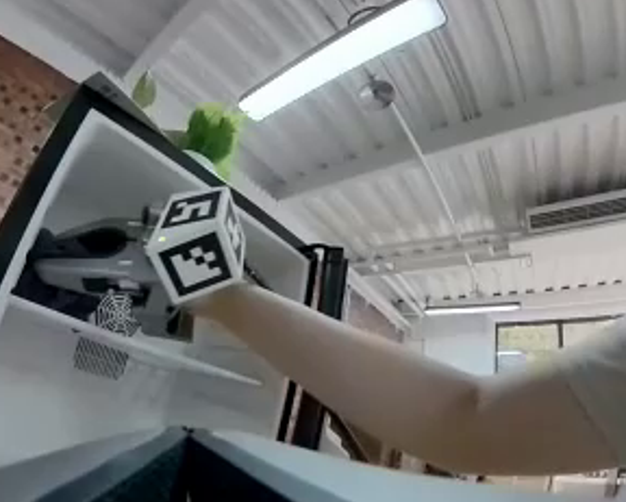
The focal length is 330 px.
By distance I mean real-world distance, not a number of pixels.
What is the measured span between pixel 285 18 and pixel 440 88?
109.5cm

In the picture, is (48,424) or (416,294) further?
(416,294)

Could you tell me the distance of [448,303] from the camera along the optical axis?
4.81 m

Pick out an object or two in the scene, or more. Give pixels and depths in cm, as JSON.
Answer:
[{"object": "fridge", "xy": [51, 372], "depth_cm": 33.4}]

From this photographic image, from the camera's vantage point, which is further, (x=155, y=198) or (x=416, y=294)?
(x=416, y=294)

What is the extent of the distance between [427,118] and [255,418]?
2.52 m

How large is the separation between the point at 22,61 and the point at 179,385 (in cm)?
218.5

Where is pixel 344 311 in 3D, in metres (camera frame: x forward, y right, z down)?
(0.496, 0.048, 0.088)

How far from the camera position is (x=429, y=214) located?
3.47 meters

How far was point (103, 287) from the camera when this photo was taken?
0.26m

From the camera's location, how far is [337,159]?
2965 millimetres

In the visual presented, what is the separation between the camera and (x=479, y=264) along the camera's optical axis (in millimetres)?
3909

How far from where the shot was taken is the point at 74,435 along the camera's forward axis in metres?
0.34

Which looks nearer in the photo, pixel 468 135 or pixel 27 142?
pixel 27 142

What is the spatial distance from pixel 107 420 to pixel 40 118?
190.1cm

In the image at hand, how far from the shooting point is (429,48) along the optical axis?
1.94 meters

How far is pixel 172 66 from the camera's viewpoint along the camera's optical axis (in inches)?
80.02

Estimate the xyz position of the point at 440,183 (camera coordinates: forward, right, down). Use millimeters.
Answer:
(3028, 1132, -583)
